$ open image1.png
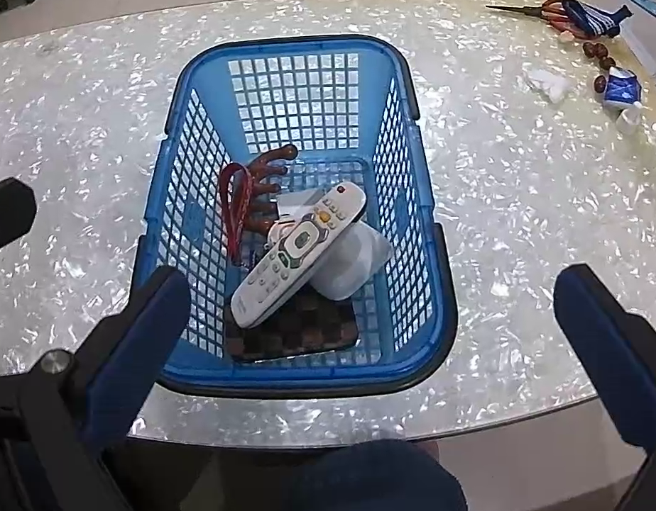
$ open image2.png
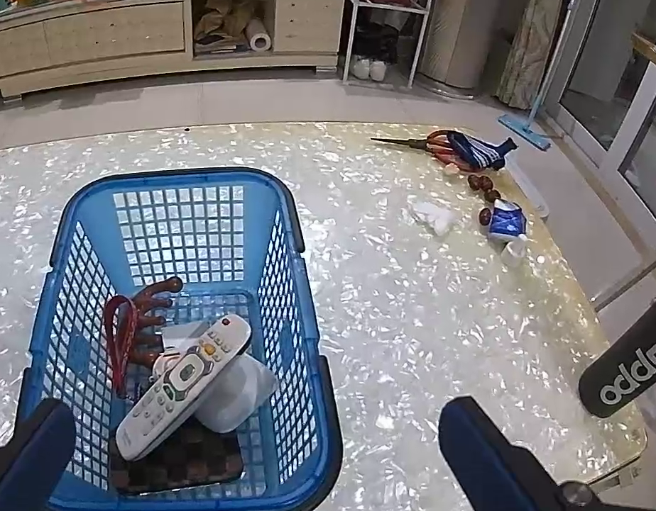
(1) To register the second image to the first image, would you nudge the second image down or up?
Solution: up
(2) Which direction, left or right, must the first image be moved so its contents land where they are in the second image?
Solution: left
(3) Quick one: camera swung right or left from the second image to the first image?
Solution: left
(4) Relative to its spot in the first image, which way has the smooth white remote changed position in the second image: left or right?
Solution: left
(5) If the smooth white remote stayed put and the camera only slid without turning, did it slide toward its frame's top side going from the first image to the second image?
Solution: yes
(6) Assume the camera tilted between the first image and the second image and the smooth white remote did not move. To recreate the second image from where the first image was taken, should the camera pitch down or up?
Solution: up
